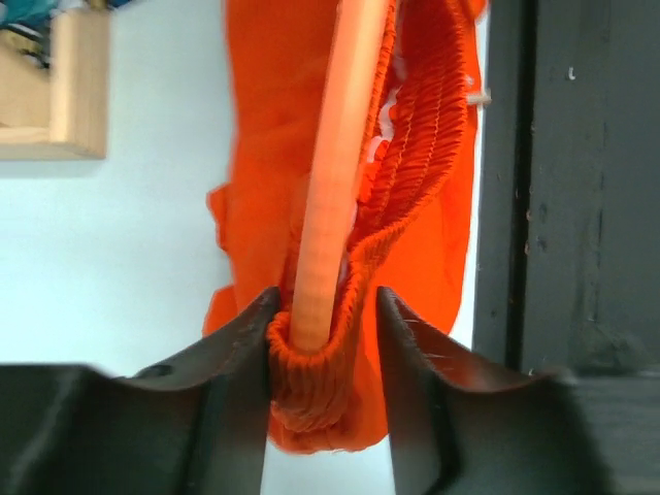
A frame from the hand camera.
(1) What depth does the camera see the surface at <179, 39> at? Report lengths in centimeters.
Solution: 37.6 centimeters
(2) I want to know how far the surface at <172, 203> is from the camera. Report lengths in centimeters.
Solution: 37.0 centimeters
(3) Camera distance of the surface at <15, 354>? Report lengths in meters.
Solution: 0.374 meters
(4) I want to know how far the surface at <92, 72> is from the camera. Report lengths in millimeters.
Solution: 356 millimeters
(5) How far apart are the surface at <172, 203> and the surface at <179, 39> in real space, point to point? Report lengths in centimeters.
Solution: 15.6 centimeters
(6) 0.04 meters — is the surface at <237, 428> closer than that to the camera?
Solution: no
